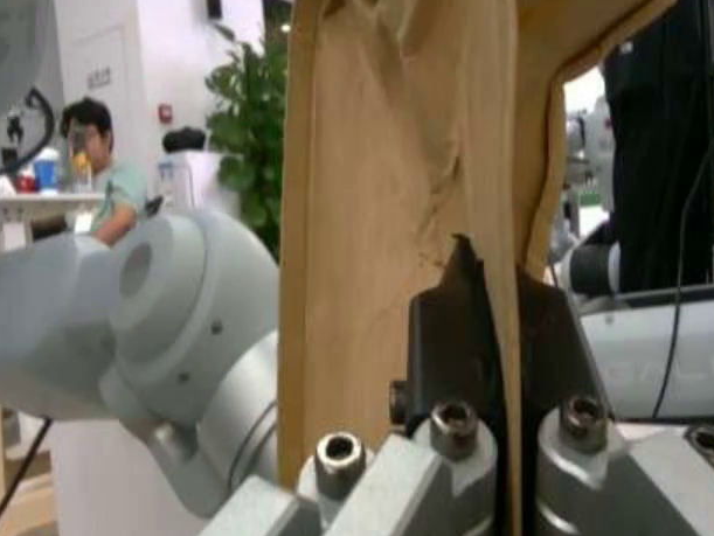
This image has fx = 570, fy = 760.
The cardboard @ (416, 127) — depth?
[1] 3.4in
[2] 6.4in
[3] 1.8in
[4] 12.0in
2
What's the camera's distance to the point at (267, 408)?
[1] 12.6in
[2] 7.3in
1
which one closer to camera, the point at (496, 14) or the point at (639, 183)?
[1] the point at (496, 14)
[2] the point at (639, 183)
1
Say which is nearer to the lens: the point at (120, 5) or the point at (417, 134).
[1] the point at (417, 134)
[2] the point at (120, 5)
1
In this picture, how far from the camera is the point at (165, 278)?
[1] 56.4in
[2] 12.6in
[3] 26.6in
2
